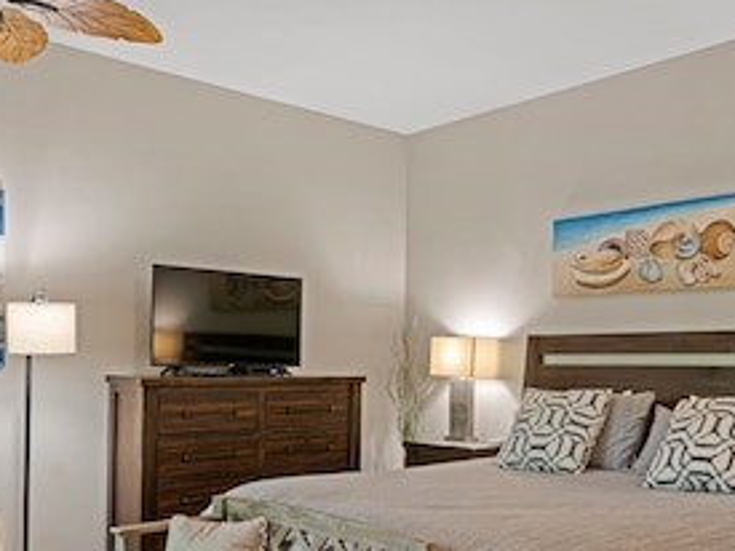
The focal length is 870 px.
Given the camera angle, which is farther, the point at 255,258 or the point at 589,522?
the point at 255,258

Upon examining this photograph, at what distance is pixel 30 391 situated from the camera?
4.77 meters

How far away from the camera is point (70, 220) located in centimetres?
510

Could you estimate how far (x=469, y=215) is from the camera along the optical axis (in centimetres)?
597

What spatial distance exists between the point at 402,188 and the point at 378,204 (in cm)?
27

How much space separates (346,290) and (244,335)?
995mm

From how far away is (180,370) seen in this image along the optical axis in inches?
205

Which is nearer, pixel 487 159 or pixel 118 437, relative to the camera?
pixel 118 437

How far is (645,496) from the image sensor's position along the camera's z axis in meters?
3.27

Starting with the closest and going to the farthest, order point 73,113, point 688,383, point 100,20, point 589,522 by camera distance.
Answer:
1. point 589,522
2. point 100,20
3. point 688,383
4. point 73,113

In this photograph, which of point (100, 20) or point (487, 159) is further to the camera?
point (487, 159)

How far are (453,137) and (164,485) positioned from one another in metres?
3.05

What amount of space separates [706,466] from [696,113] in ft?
6.83

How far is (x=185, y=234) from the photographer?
217 inches

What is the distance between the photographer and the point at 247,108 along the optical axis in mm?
5809

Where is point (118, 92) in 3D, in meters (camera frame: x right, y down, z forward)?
(-1.37, -1.01, 5.33)

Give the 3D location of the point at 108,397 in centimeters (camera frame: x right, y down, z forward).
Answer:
(-143, 70, 510)

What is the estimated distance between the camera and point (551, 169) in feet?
17.7

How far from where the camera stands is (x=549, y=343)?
5.17 m

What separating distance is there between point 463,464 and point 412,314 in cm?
216

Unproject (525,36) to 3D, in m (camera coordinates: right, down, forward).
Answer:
(0.83, -1.22, 4.57)

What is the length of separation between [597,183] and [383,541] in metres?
3.12

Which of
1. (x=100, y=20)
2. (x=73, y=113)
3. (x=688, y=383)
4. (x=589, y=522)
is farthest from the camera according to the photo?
(x=73, y=113)
